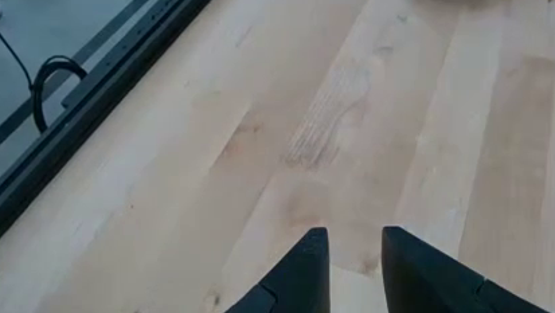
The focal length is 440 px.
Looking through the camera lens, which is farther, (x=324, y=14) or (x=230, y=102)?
(x=324, y=14)

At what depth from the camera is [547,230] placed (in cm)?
27.2

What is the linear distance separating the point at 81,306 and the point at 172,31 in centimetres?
26.8

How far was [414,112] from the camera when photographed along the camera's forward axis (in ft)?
1.14

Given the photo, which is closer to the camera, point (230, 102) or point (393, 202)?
point (393, 202)

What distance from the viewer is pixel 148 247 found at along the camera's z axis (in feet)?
0.98

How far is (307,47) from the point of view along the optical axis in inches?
16.14

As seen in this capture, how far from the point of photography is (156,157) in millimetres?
346

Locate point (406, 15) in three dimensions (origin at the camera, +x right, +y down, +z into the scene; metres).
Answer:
(0.129, -0.140, 0.426)

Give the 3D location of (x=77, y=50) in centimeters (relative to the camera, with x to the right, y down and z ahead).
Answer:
(-80.9, -43.1, 183.7)

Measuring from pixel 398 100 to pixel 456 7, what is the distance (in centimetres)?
14.7

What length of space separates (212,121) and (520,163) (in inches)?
9.46

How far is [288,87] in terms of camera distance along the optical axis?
0.38 metres

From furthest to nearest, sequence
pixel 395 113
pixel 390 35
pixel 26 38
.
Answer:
pixel 26 38
pixel 390 35
pixel 395 113

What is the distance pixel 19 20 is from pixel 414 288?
2324mm

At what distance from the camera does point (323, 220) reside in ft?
0.97

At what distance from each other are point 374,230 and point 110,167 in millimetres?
205

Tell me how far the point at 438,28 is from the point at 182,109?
25.1 cm

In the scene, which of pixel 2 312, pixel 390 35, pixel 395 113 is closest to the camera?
pixel 2 312

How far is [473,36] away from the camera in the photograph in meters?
0.40

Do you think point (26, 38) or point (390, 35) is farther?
point (26, 38)

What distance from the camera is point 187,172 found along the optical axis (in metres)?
0.34

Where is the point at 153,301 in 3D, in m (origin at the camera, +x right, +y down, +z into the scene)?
(-0.076, 0.090, 0.275)
